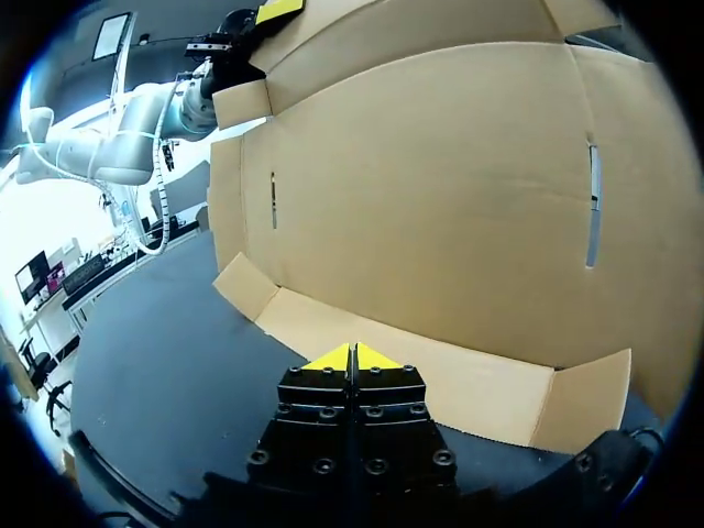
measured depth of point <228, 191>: 21 cm
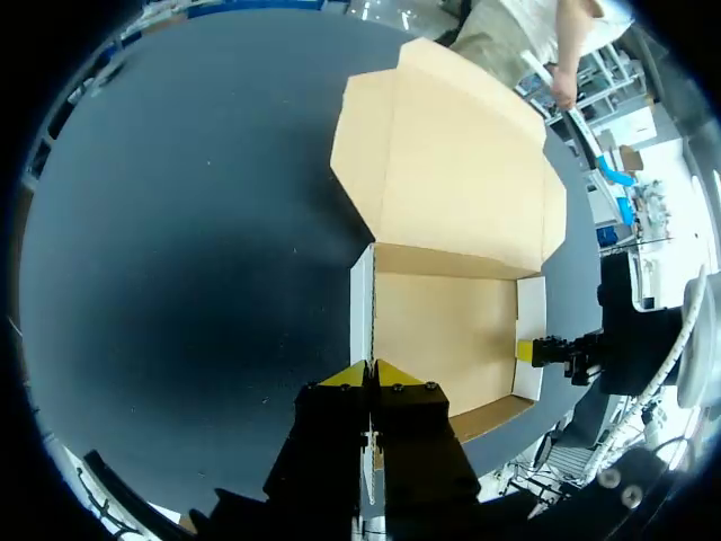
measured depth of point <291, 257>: 16 cm
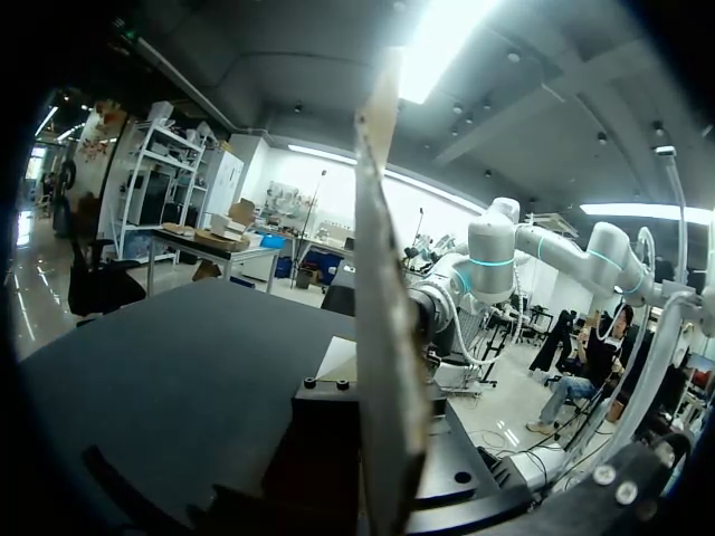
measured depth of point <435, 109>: 277 cm
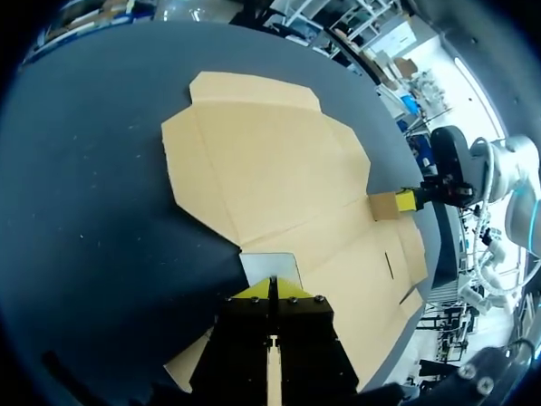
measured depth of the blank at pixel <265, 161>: 17 cm
